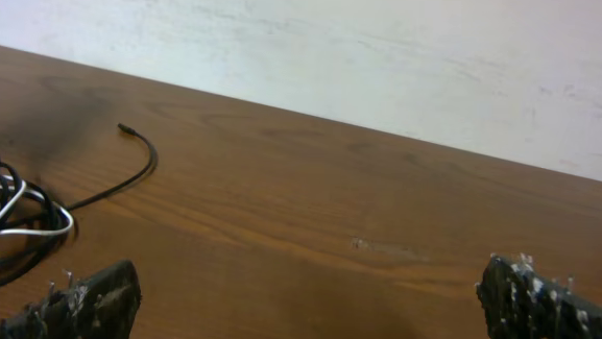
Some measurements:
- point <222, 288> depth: 11.1 inches.
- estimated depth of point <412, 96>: 22.4 inches.
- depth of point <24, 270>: 10.5 inches.
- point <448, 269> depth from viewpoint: 13.4 inches.
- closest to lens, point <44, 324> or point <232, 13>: Point <44, 324>.
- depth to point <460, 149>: 23.6 inches.
